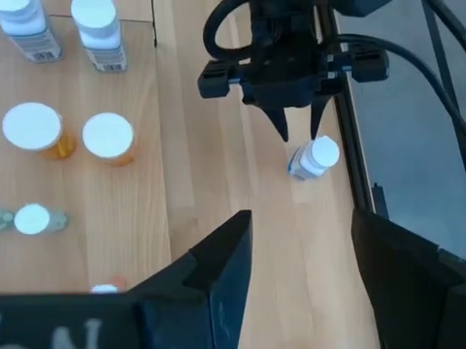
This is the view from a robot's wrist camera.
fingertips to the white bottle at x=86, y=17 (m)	0.31
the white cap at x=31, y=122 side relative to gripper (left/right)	left
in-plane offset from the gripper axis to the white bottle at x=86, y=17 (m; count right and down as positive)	[-0.19, -0.09]
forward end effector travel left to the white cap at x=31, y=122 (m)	0.19
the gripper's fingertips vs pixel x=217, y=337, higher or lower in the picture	higher
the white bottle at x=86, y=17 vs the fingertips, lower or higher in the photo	higher
